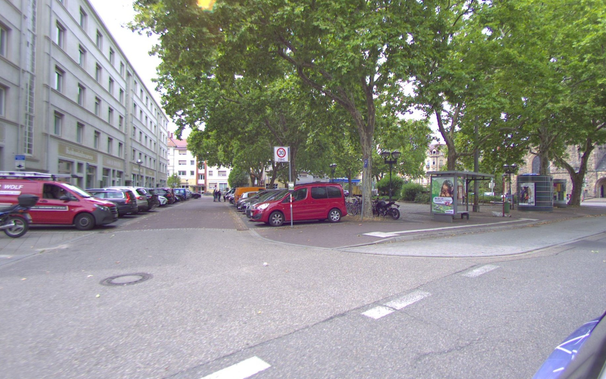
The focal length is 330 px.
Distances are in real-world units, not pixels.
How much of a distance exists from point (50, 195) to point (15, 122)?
8409 mm

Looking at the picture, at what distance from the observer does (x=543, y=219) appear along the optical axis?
1884 cm

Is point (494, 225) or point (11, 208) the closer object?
point (11, 208)

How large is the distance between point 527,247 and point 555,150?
36345 mm

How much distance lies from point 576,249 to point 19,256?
13898 mm

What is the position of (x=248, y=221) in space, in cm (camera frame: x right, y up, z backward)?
(-264, -150, -1596)

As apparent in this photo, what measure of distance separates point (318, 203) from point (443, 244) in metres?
6.25

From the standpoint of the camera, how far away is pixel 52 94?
72.1 ft

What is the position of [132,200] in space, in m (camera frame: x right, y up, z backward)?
(-9.40, -0.60, -18.17)

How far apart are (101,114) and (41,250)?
27.8 metres

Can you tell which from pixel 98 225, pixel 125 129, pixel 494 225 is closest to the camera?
pixel 98 225

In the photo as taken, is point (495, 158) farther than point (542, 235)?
Yes

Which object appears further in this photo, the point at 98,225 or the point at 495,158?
the point at 495,158

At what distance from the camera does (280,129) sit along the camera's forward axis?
37.0 m

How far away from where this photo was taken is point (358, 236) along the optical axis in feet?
33.1

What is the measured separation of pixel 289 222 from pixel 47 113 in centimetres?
1818

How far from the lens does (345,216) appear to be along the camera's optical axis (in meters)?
17.7

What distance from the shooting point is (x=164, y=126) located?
69.4 metres

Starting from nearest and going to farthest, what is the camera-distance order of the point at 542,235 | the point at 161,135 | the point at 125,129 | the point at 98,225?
the point at 542,235
the point at 98,225
the point at 125,129
the point at 161,135

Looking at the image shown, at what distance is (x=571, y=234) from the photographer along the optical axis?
13060 millimetres

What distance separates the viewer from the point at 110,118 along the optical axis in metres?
34.8

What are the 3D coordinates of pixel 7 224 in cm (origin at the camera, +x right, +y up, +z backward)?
(-880, -99, -984)

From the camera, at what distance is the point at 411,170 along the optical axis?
226 ft
